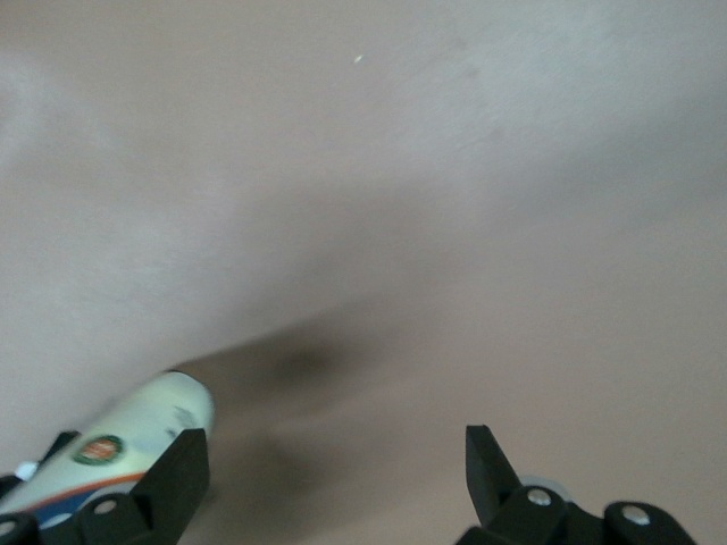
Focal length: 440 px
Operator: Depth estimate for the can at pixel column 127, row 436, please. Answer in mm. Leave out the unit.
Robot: 299
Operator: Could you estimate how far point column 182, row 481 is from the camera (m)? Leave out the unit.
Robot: 0.128
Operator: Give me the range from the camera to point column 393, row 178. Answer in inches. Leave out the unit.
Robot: 13.3
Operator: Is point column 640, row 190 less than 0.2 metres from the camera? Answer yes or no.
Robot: No
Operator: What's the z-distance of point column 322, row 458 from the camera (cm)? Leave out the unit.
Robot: 40.5
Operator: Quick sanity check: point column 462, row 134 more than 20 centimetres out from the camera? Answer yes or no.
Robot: Yes
